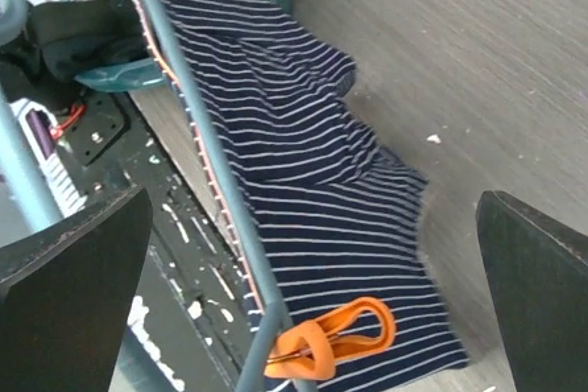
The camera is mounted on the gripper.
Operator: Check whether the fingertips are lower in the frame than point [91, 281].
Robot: No.
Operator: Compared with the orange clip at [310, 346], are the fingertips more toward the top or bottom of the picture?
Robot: The fingertips are closer to the top edge than the orange clip at [310, 346].
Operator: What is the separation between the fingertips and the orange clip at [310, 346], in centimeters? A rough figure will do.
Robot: The orange clip at [310, 346] is 6 cm away.
